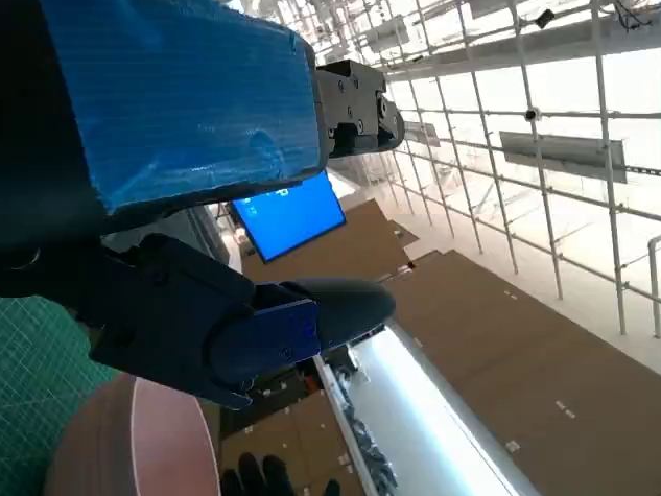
[INFO] camera-to-pixel (159, 468) distance: 0.42m.
[INFO] sensor-to-pixel (587, 26) distance: 2.30m.
[INFO] pixel (571, 325) observed depth: 2.51m.
